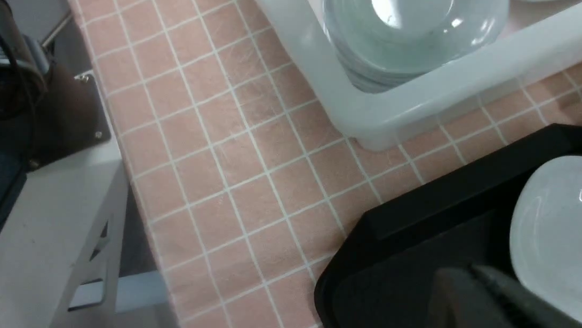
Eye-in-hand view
> What distance is the pink tiled cloth at [237, 155] from the camera at? Round it. Answer in a sentence.
The pink tiled cloth at [237, 155] sits about 45 centimeters away.
> What's the distance to point [210, 232] from the camera position? Round it. Answer in a sentence.
It's roughly 43 centimeters from the lens.
> please estimate depth for the black tray at [417, 213]
Round it. Tell me briefly.
Estimated at 38 centimeters.
> What's the depth of point [266, 240] in this frame? Round it. Answer in a sentence.
The camera is 42 centimeters from point [266, 240].
